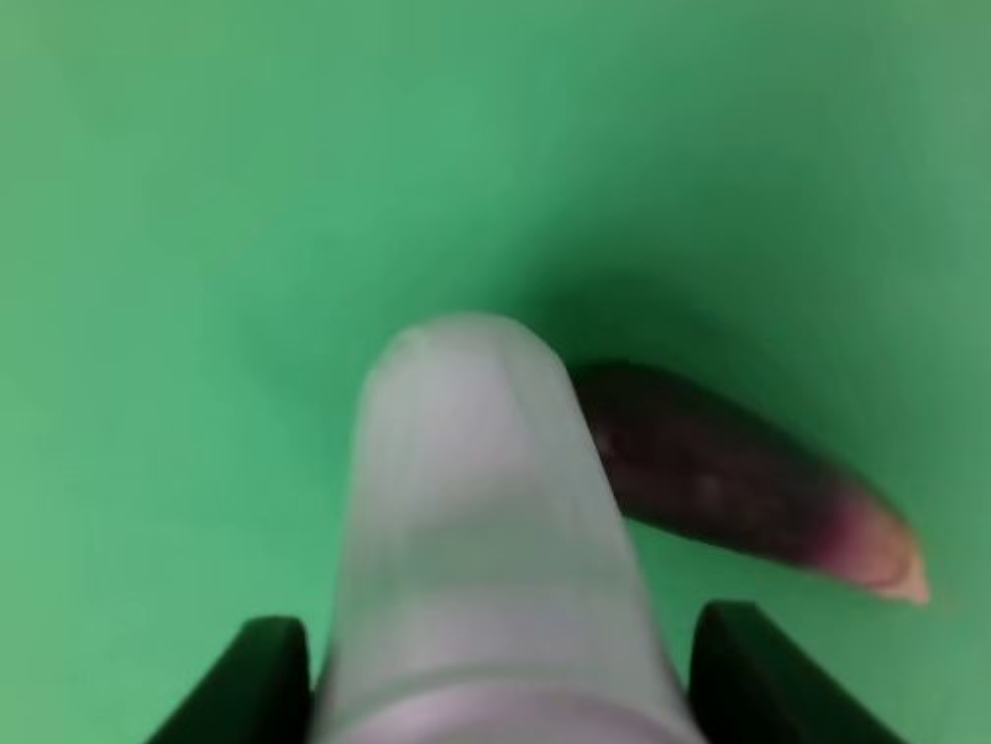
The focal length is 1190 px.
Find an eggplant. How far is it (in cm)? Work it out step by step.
Position in the image: (726, 491)
Endpoints: (726, 545), (771, 423)
Apparent size = √((771 − 726)² + (545 − 423)²) = 130 px
Actual size ≈ 4.0 cm
Depth = focal length × actual size / apparent size = 1190 × 4.0 / 130 = 36.6 cm
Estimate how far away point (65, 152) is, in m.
0.308
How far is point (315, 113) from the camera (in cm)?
32.3
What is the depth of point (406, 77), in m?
0.328
